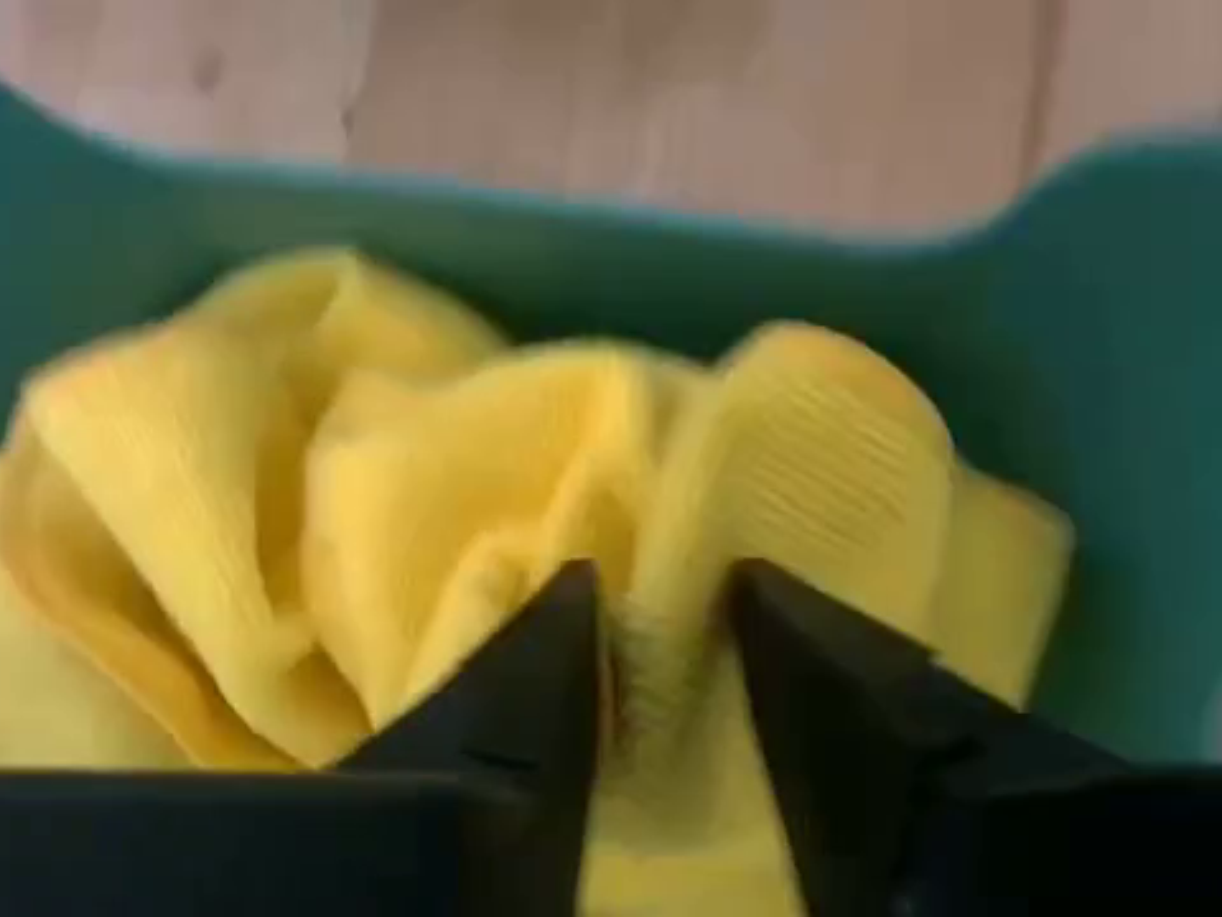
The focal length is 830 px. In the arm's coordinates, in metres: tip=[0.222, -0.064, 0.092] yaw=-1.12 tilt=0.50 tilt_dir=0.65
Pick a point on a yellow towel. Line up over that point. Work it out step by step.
Yellow towel: pixel (528, 510)
Where the gripper would land: (663, 610)
Error right in the picture ≈ -0.020 m
Error up in the picture ≈ 0.014 m
Picture right, in the arm's axes = (cos(yaw), sin(yaw)) = (cos(-1.12), sin(-1.12)) = (0.436, -0.900)
Picture up, in the arm's axes = (-sin(yaw), cos(yaw)) = (0.900, 0.436)
Move = error right × picture right + error up × picture up = -0.020 × (0.436, -0.900) + 0.014 × (0.900, 0.436) = (0.004, 0.024) m
Target = tip + move = (0.222, -0.064) + (0.004, 0.024) = (0.226, -0.040) m
Length of the move = √(0.004² + 0.024²) = 0.024 m
Lined up to begin with (within 0.02 m)? 0.024 ≥ 0.02, so no
